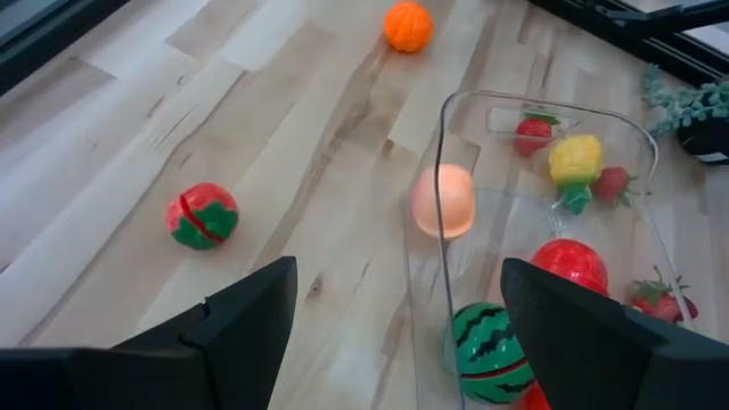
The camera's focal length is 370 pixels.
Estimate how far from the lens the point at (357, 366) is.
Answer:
0.255 metres
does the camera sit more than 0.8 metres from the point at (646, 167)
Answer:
No
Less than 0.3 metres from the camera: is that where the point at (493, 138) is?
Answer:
No
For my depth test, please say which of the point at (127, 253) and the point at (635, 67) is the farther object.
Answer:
The point at (635, 67)
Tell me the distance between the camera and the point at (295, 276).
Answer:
0.105 metres
